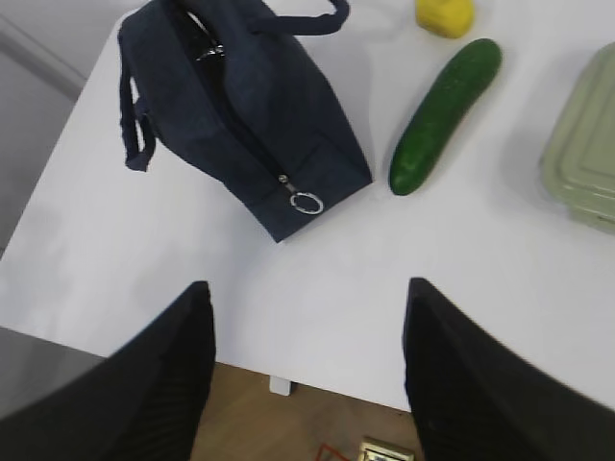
Question: Are your fingers closer to the cucumber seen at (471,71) or the bag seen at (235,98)?
Answer: the bag

